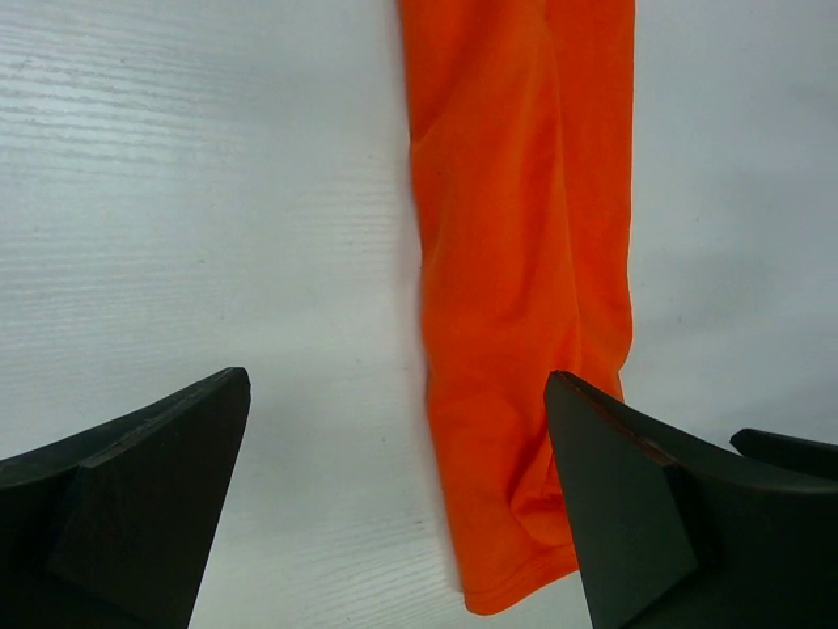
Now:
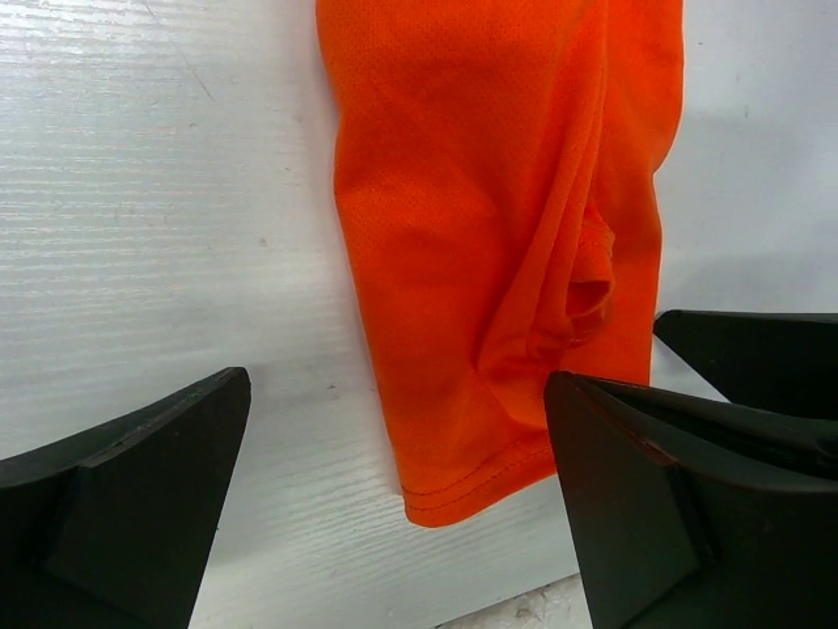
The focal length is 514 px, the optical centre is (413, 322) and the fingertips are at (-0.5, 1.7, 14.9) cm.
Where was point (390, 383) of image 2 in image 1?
[456, 506]
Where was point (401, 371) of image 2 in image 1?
[463, 495]
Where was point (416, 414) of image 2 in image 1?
[473, 531]
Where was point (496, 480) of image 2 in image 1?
[525, 581]
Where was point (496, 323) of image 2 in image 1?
[522, 482]
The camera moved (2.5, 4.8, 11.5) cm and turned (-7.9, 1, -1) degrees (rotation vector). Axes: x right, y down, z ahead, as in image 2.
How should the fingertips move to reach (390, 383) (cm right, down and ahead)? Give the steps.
Match in image 1: (456, 506)
Lens distortion: small
With the camera's turn undone = (456, 506) rotated by (7.9, -1, 1) degrees = (443, 430)
Parallax in x = 443 − 390 = 53 px
Pixels from centre = 443 − 413 = 30 px
Depth = (focal length × move right − pixels from centre × move ahead) / parallax = (514 × 2.5 − 30 × 11.5) / 53 = (1285 − 345) / 53 = 940 / 53 = 17.7 cm
Right of the camera = (x − centre x) × depth / focal length = (390 − 413) × 17.7 / 514 = -0.8 cm
Down from the camera = (y − centre y) × depth / focal length = (383 − 322) × 17.7 / 514 = 2.1 cm
Offset = (right, down, depth) − fingertips = (-0.8, 2.1, 17.7) − (-0.5, 1.7, 14.9) = (-0.3, 0.4, 2.8) cm
Between the fingers? no
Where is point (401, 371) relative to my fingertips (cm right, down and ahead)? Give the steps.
Match in image 1: (463, 495)
Lens distortion: small
With the camera's turn undone = (463, 495) rotated by (7.9, -1, 1) degrees = (450, 420)
Parallax in x = 450 − 401 = 49 px
Pixels from centre = 450 − 413 = 37 px
Depth = (focal length × move right − pixels from centre × move ahead) / parallax = (514 × 2.5 − 37 × 11.5) / 49 = (1285 − 425.5) / 49 = 859.5 / 49 = 17.5 cm
Right of the camera = (x − centre x) × depth / focal length = (401 − 413) × 17.5 / 514 = -0.4 cm
Down from the camera = (y − centre y) × depth / focal length = (371 − 322) × 17.5 / 514 = 1.7 cm
Offset = (right, down, depth) − fingertips = (-0.4, 1.7, 17.5) − (-0.5, 1.7, 14.9) = (0.1, 0.0, 2.6) cm
Between the fingers? no
